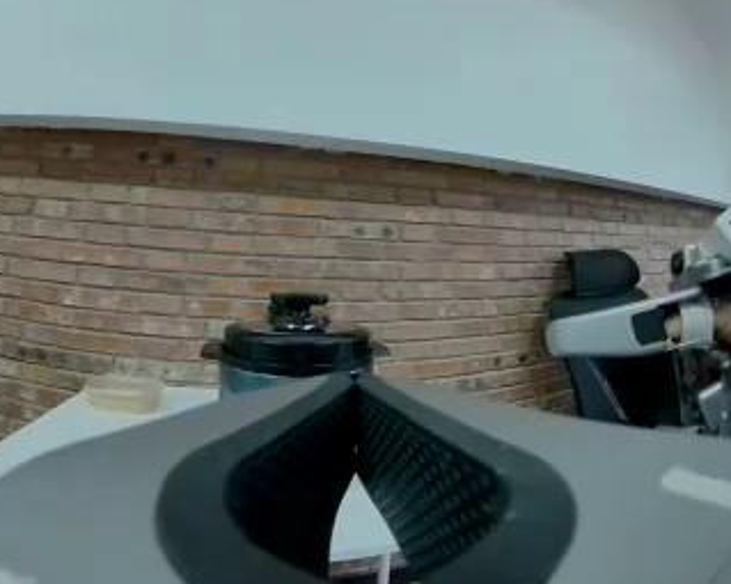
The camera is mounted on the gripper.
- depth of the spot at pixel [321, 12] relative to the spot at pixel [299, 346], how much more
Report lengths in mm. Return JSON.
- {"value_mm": 328}
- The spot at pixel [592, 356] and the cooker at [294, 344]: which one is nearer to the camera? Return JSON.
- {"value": "spot at pixel [592, 356]"}
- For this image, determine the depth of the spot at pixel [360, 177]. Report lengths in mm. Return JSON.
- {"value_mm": 994}
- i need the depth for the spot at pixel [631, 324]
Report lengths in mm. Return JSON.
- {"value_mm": 181}
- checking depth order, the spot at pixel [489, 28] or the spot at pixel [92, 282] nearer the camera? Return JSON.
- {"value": "spot at pixel [92, 282]"}
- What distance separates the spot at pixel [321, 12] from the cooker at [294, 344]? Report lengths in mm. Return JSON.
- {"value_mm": 951}
